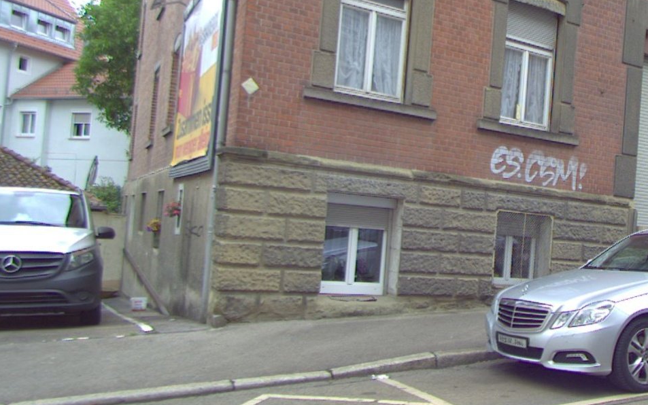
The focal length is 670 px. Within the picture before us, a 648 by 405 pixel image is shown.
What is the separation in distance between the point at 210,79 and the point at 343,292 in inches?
124

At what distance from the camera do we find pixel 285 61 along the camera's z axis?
28.4ft

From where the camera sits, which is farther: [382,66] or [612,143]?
[612,143]

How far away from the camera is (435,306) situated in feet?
30.2

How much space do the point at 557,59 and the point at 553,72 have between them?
22cm

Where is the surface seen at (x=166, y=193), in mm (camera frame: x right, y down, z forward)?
(-2728, -148, 12842)

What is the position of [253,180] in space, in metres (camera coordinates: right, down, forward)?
(-0.82, -0.26, 8.47)

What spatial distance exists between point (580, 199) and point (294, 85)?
4879mm

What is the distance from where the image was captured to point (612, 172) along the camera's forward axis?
10433 millimetres

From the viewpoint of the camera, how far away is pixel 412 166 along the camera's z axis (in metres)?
9.21

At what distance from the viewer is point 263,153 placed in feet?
27.9

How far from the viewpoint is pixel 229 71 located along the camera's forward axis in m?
8.82

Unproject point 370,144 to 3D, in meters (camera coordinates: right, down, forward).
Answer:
(0.63, -0.75, 9.05)

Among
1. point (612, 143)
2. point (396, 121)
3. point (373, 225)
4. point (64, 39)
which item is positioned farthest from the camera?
point (64, 39)

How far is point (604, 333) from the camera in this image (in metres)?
5.29

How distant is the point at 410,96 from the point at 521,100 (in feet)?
7.17

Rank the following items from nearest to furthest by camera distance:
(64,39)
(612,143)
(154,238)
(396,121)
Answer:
(396,121)
(612,143)
(154,238)
(64,39)

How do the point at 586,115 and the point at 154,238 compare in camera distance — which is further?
the point at 154,238

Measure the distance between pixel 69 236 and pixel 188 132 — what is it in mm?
2484

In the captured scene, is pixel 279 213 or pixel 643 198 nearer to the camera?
pixel 279 213

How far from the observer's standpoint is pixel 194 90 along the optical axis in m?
10.5

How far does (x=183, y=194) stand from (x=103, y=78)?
2138cm

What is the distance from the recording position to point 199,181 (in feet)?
32.1
